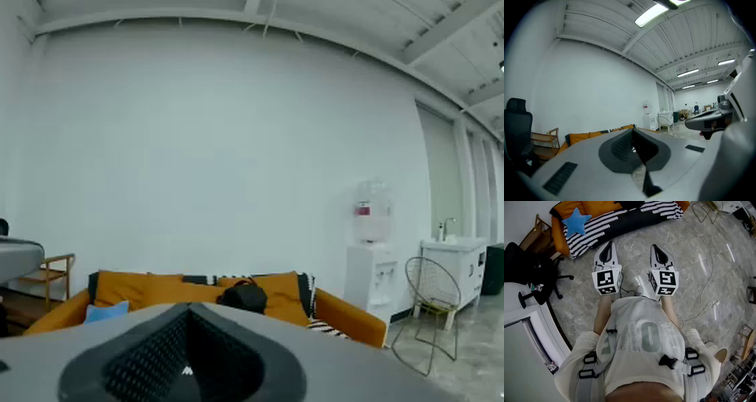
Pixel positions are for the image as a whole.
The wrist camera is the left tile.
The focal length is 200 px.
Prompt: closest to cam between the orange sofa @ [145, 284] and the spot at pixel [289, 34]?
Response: the orange sofa @ [145, 284]

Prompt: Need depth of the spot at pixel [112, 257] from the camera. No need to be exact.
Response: 109 cm

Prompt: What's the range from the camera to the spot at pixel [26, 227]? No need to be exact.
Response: 88 cm

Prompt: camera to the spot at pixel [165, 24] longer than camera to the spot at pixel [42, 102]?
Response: yes

